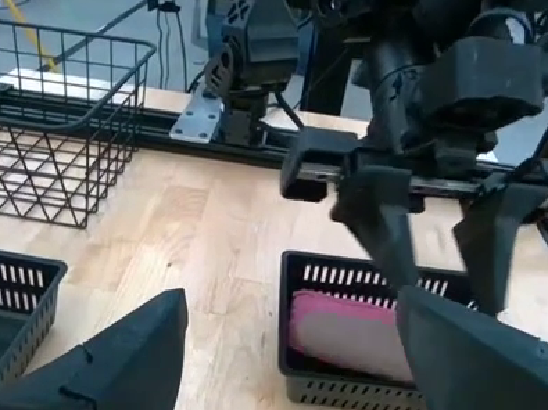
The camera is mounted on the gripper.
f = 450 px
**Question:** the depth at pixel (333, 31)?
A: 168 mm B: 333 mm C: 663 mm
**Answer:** B: 333 mm

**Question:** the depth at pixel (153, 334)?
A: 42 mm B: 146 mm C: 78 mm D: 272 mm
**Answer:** C: 78 mm

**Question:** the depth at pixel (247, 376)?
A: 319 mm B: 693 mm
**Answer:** A: 319 mm

